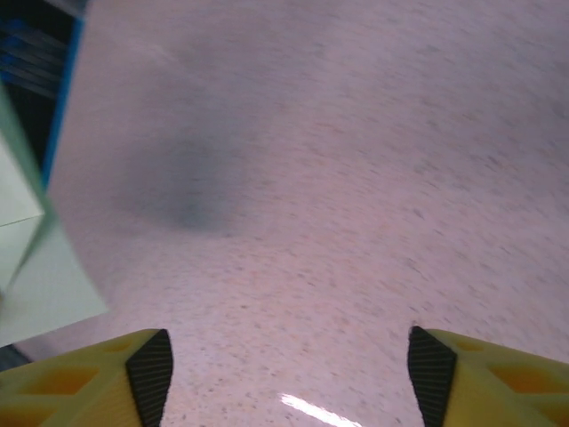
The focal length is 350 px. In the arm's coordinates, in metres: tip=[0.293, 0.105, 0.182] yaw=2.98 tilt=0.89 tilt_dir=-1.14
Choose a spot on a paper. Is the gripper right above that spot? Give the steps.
Paper: pixel (50, 294)
Going straight down, the gripper lands at: (440, 318)
Gap right in the picture ~ -0.217 m
Gap up in the picture ~ 0.019 m
Picture right, in the arm's axes = (cos(yaw), sin(yaw)) = (cos(2.98), sin(2.98)) = (-0.987, 0.161)
Picture up, in the arm's axes = (-sin(yaw), cos(yaw)) = (-0.161, -0.987)
Move = gap right * picture right + gap up * picture up = -0.217 * (-0.987, 0.161) + 0.019 * (-0.161, -0.987) = (0.211, -0.054) m
New position = tip + move = (0.293, 0.105) + (0.211, -0.054) = (0.504, 0.051) m
Distance to move = sqrt(0.211**2 + (-0.054)**2) = 0.218 m
Lined up (within 0.02 m)? 0.218 >= 0.02, so no
